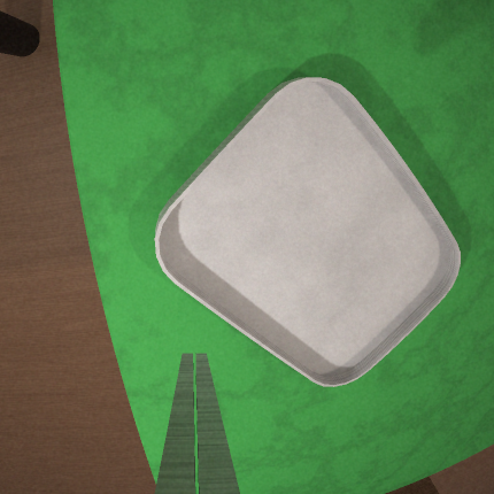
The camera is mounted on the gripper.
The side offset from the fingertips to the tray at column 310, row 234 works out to 3.1 inches right.
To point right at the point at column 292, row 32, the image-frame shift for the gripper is up.
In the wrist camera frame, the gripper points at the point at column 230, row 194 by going up.
